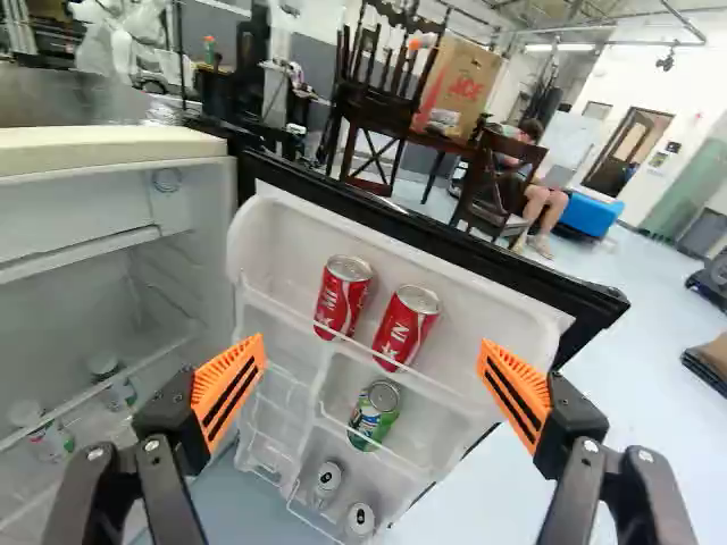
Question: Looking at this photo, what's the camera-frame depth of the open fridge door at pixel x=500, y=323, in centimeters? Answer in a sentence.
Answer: The open fridge door at pixel x=500, y=323 is at a depth of 30.2 cm.

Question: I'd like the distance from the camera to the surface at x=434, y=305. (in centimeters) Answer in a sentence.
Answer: The camera is separated from the surface at x=434, y=305 by 29.7 cm.

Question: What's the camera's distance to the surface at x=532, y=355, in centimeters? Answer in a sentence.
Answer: Measured from the camera, the surface at x=532, y=355 is 26.9 cm away.

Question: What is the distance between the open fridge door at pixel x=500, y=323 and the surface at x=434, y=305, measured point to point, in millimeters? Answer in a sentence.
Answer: Measured point to point, the open fridge door at pixel x=500, y=323 and the surface at x=434, y=305 are 77 mm apart.

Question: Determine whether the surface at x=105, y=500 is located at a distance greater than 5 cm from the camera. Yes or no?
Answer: yes

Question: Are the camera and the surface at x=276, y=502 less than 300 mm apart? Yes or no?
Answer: no

